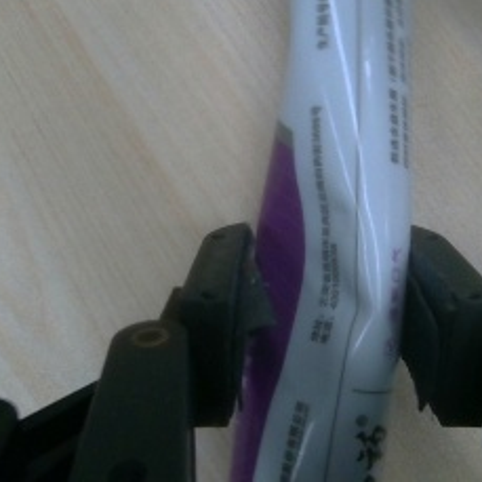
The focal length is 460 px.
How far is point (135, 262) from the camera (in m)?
0.118
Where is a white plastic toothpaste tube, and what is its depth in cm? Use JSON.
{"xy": [335, 217], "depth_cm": 7.4}
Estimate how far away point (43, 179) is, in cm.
12.1
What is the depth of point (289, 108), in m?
0.079
